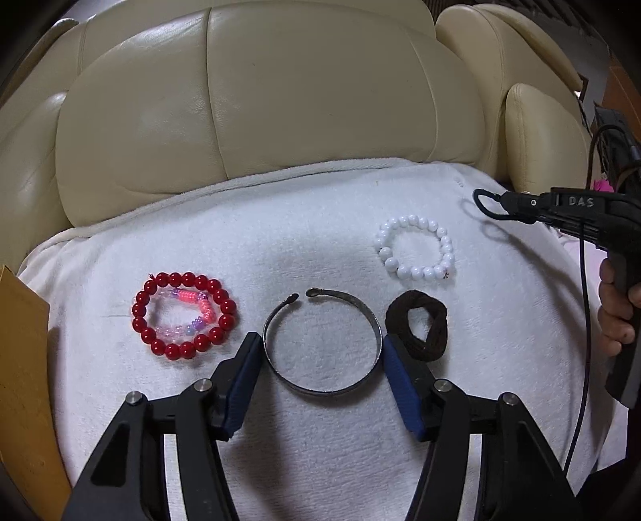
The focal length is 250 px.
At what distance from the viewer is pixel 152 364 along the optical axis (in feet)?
0.351

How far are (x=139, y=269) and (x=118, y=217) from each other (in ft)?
0.333

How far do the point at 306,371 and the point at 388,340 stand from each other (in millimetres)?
42

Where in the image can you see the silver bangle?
(320, 344)

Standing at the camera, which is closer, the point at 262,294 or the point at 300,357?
the point at 300,357

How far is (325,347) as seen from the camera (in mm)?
123

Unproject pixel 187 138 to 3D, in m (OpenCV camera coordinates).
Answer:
(-0.124, -0.127, 0.179)

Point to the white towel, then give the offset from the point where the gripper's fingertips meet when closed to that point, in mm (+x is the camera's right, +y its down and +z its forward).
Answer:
(320, 224), offset (0, -73, 53)

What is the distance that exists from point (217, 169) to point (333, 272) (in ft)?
0.502

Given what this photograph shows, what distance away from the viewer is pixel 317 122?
21.4 centimetres

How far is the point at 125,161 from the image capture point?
16.9cm

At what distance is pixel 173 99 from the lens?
0.158 m

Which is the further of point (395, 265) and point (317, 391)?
point (395, 265)

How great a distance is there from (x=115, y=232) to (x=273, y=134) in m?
0.183

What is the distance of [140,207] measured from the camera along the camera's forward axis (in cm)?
19.5

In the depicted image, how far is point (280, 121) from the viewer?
0.659 feet

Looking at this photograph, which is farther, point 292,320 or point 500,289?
point 500,289

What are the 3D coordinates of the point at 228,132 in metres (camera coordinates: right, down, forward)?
(-0.085, -0.132, 0.188)

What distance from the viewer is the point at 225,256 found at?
160 millimetres
